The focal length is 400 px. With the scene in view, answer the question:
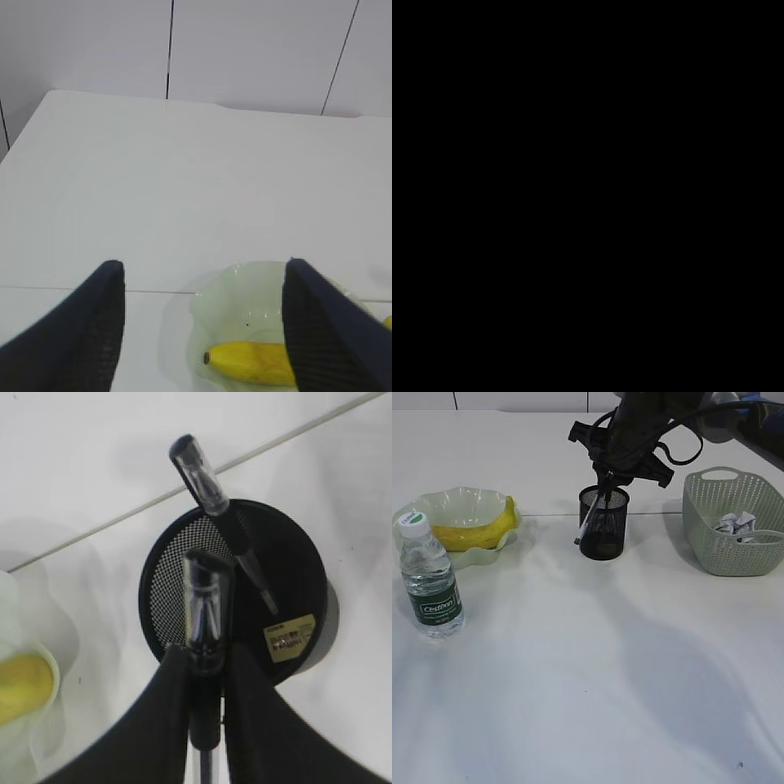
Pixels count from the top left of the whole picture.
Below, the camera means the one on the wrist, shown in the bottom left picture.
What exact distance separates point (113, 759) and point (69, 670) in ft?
0.902

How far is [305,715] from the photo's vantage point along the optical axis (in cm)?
24.7

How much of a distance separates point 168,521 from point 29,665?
0.137m

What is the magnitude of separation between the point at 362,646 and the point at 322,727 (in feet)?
0.176

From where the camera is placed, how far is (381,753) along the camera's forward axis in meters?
0.227

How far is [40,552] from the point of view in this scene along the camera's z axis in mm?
354

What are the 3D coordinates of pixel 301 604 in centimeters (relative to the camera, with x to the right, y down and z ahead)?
(6.3, 1.0, 23.6)

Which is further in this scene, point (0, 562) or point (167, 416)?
point (0, 562)

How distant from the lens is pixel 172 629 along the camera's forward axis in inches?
7.66

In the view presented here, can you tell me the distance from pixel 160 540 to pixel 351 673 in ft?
0.467

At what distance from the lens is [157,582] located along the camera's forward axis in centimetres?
18.9

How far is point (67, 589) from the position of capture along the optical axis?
335 millimetres

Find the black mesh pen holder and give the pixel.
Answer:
(175,567)

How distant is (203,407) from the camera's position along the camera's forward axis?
30.1cm

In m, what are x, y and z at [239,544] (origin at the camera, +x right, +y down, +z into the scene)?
(0.020, -0.020, 0.185)

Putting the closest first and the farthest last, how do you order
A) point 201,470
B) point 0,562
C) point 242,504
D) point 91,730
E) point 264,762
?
1. point 264,762
2. point 201,470
3. point 242,504
4. point 91,730
5. point 0,562

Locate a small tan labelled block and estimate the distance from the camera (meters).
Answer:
(289, 637), 0.239 meters

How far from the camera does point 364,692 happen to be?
234 mm

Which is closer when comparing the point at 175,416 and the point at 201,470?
the point at 201,470
